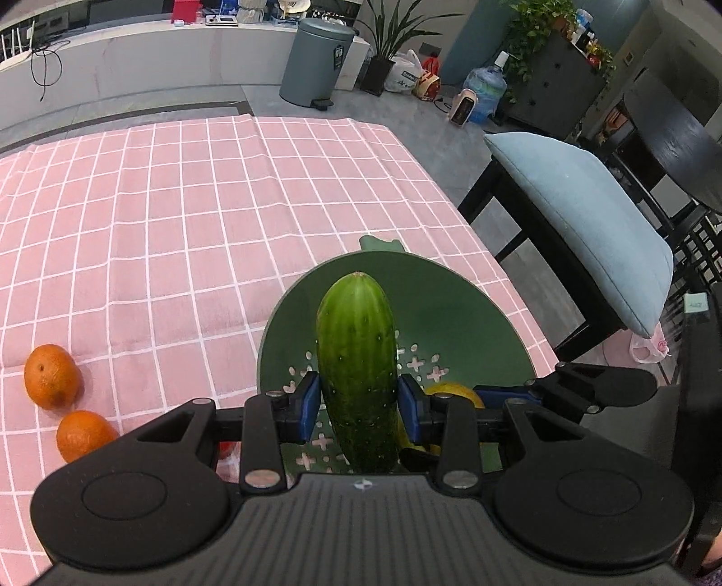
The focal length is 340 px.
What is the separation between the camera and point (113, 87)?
36.24 inches

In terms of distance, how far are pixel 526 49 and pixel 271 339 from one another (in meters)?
2.625

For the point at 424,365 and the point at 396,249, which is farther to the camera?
the point at 424,365

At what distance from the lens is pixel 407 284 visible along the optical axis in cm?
26.0

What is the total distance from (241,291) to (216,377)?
8.0 cm

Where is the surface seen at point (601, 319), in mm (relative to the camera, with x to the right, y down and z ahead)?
(407, 31, 472)

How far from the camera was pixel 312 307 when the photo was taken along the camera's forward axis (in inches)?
8.36

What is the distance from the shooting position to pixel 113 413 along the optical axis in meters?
0.180

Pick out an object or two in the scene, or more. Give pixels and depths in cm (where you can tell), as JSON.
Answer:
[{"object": "pear", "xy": [451, 390]}, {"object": "blue-cushioned chair", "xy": [587, 217], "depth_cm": 43.8}, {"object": "pink checked tablecloth", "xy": [181, 203], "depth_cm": 29.9}, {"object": "green cucumber", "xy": [357, 361], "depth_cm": 12.6}, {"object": "green colander bowl", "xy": [451, 293], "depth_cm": 25.9}]

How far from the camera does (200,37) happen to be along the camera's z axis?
969 millimetres

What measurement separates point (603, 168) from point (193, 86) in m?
1.596

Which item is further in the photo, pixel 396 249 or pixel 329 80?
pixel 329 80

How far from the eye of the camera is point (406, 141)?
4.812 ft

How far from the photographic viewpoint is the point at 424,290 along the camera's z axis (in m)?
0.262

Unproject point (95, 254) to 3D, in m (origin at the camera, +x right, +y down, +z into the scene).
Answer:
(-0.245, -0.043, 0.234)

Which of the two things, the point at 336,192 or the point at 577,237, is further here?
the point at 577,237

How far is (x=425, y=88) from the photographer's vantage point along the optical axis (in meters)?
1.811

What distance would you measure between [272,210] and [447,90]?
226.4 centimetres
